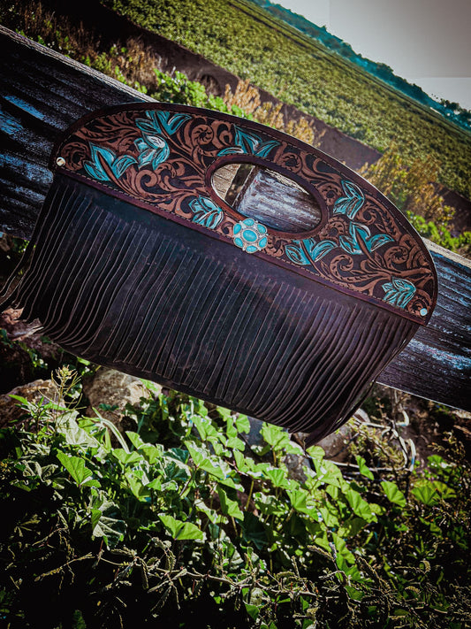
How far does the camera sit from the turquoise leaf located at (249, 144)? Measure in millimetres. The turquoise leaf located at (249, 144) sits 329mm from the camera.
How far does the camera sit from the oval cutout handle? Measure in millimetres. The oval cutout handle sits 397mm from the camera.
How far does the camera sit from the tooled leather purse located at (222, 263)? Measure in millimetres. The tooled leather purse located at (222, 263) sits 366mm from the camera.
